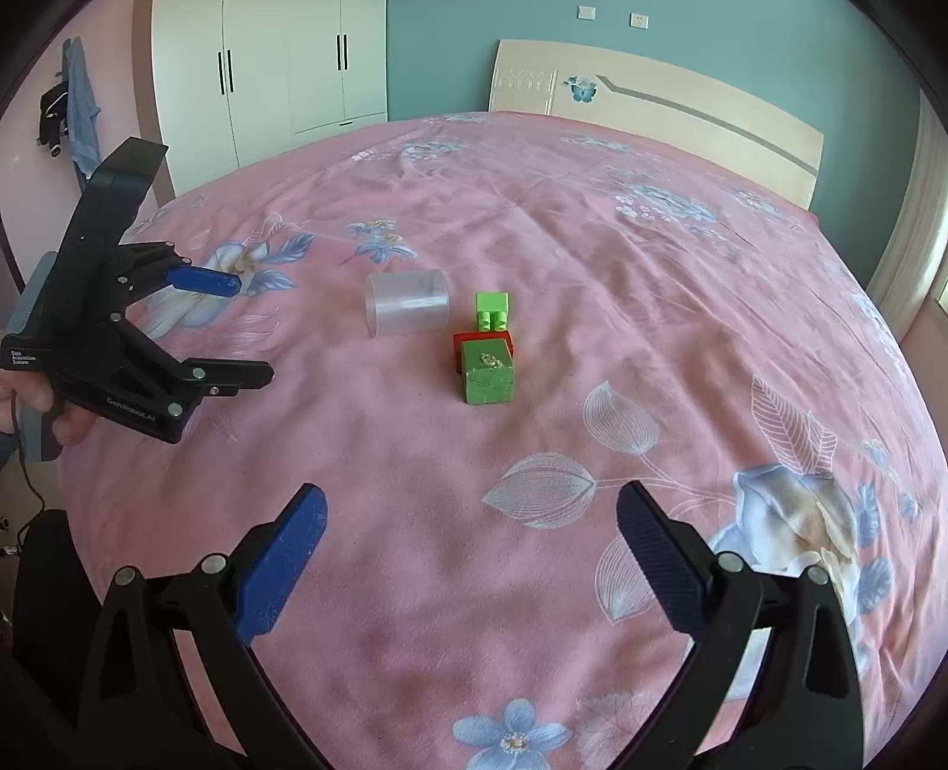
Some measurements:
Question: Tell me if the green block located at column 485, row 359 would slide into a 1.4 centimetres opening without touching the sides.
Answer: No

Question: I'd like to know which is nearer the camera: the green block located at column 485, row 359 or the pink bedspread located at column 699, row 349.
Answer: The green block

